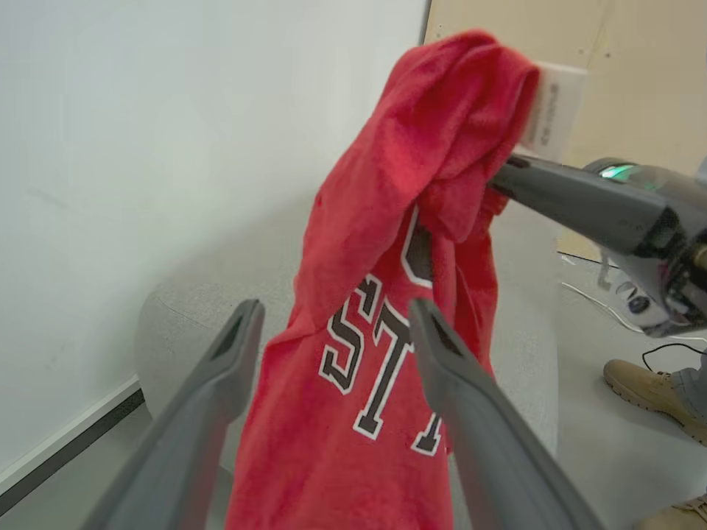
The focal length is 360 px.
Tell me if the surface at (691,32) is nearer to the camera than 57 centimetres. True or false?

False.

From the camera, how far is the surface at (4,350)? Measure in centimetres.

42.8 centimetres.

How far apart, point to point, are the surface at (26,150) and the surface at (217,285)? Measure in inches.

10.9 inches.

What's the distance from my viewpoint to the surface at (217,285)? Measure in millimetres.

479 millimetres.

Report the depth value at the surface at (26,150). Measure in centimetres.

39.7 centimetres.

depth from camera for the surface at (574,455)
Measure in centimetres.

74.5 centimetres.

